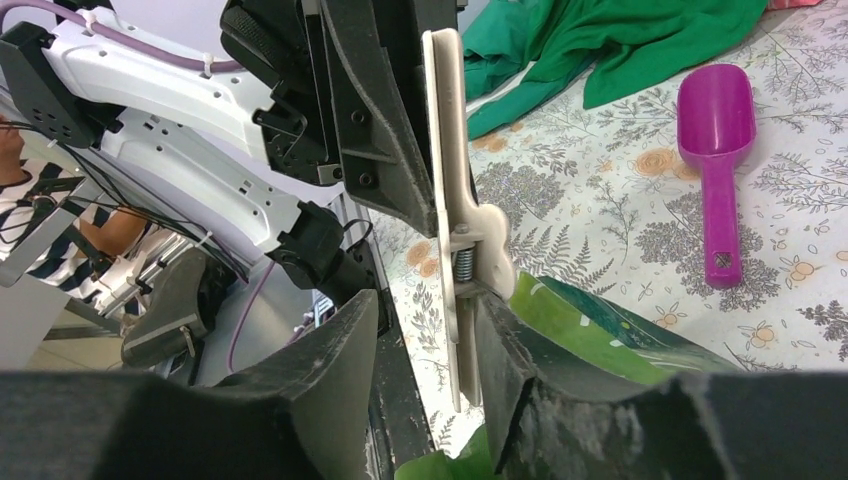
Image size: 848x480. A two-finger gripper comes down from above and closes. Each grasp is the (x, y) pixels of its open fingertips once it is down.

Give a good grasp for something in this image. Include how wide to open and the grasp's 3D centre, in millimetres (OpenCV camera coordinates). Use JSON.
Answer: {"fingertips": [[672, 171], [769, 161]], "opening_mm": 74, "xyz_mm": [261, -71, 386]}

